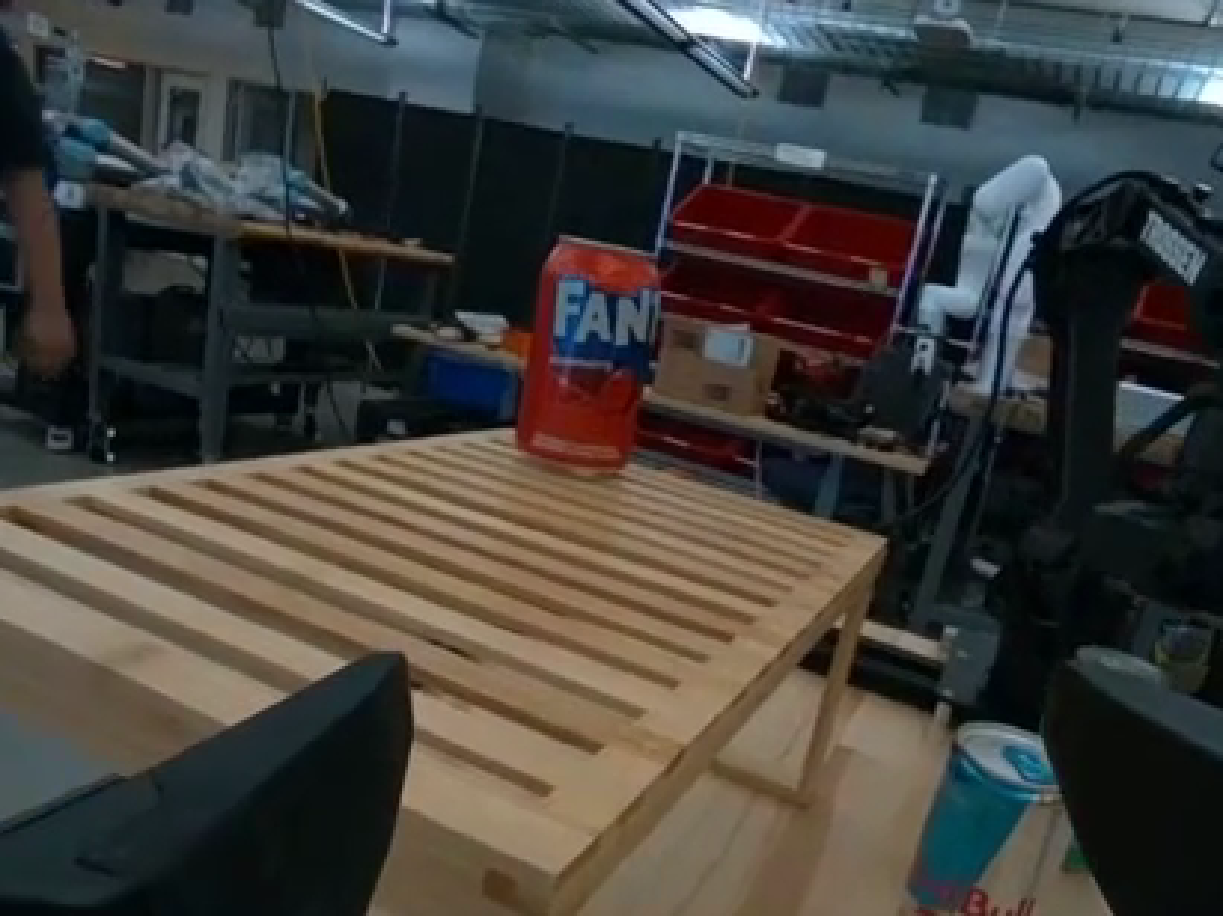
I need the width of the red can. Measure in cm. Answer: I'd put it at 6.4 cm.
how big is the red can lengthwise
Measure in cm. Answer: Looks like 11.8 cm.
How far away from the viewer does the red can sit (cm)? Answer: Looks like 49.8 cm.
